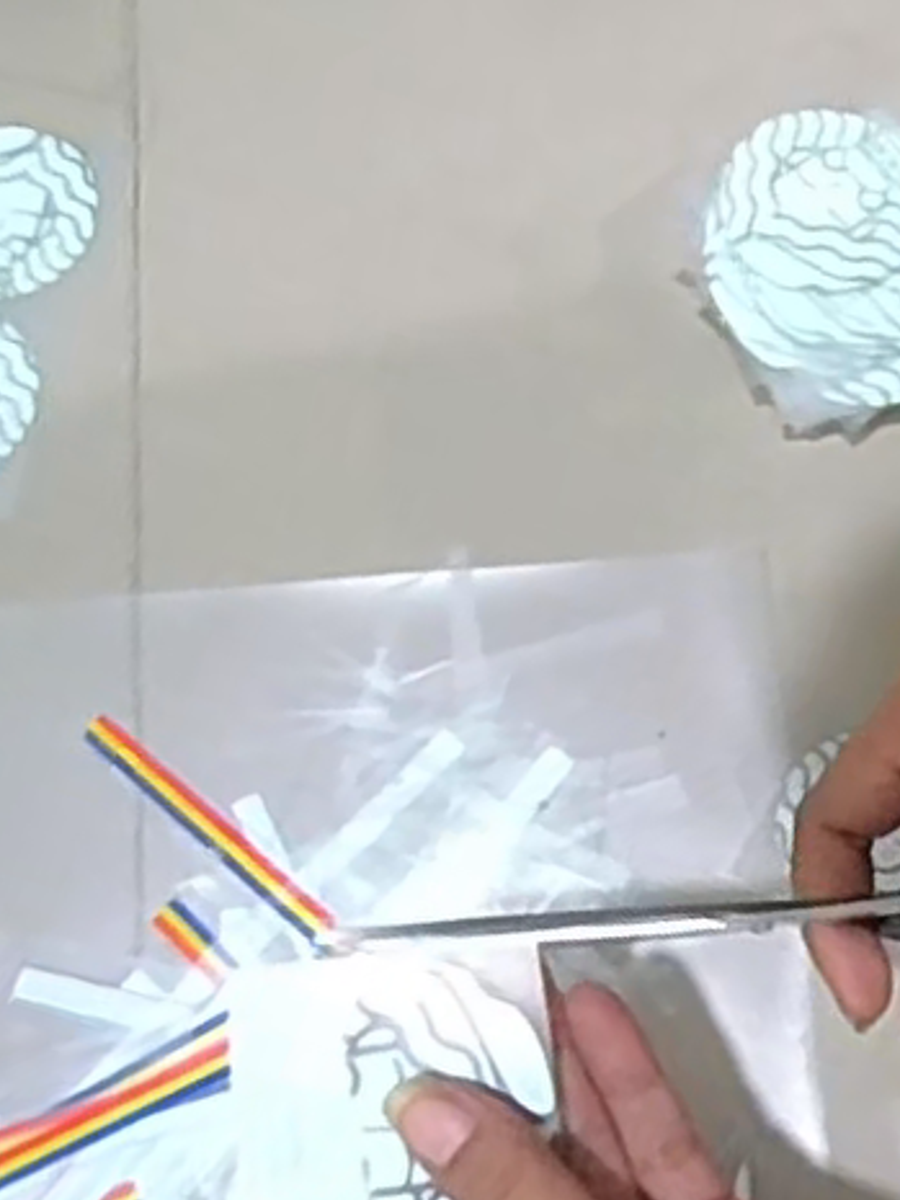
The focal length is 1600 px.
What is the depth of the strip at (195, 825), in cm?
51.5
